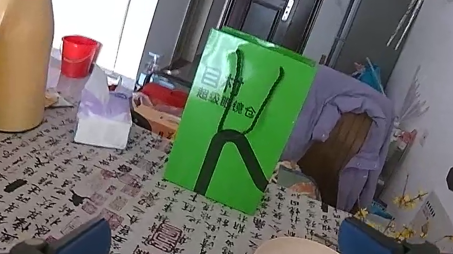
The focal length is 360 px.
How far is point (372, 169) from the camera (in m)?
1.17
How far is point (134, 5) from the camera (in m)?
2.81
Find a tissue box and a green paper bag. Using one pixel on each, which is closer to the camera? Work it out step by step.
Tissue box: at (103, 122), depth: about 63.4 cm
Green paper bag: at (249, 89), depth: about 55.7 cm
Compare the depths: 55.7 < 63.4
Answer: green paper bag
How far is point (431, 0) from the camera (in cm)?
246.7
